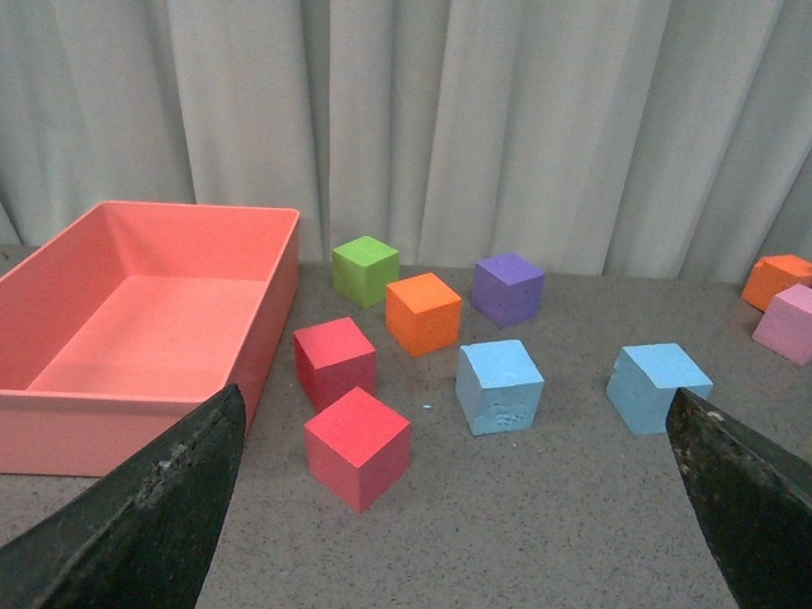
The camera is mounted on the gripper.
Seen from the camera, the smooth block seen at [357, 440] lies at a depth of 38 cm.
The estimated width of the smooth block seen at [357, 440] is 8 cm.
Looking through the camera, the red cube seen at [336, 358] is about 45 cm away.
